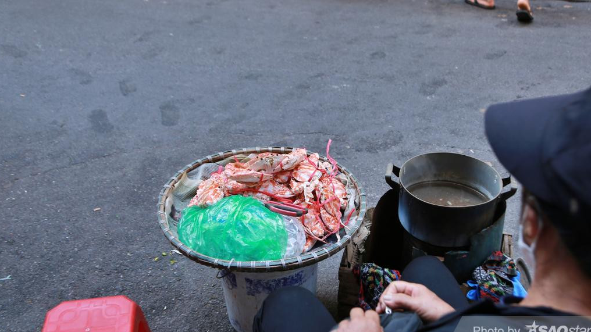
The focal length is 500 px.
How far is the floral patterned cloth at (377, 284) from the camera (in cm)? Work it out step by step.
Edge pixels: (353, 273), (400, 273)
True size ≈ 20.6 cm
Size in pixels = 400 - 353 = 47 px
Depth = focal length · true size / size in pixels = 500 · 20.6 / 47 = 219.1 cm
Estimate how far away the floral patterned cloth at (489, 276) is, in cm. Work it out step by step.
Edge pixels: (465, 283), (520, 283)
True size ≈ 23.6 cm
Size in pixels = 520 - 465 = 55 px
Depth = focal length · true size / size in pixels = 500 · 23.6 / 55 = 214.5 cm
